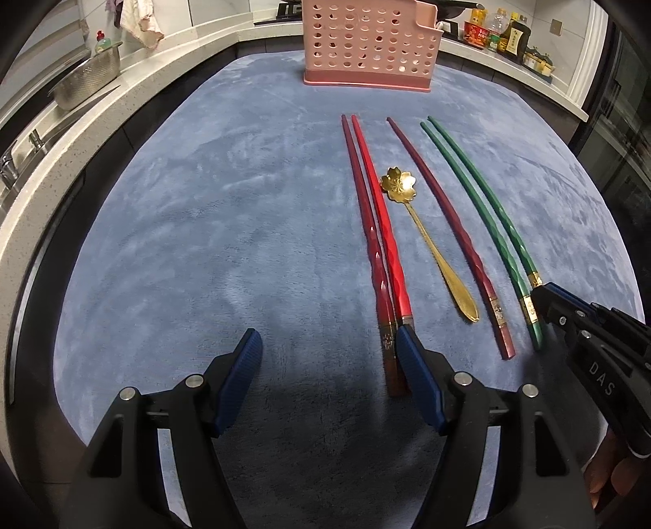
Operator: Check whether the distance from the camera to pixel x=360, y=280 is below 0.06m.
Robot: No
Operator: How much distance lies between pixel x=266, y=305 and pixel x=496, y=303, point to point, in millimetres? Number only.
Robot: 139
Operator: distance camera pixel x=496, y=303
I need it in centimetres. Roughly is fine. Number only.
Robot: 13
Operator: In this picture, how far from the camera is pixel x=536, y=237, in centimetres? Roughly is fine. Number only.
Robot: 16
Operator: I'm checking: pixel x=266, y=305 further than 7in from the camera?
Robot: No
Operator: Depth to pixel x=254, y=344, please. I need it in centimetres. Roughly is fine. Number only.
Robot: 11
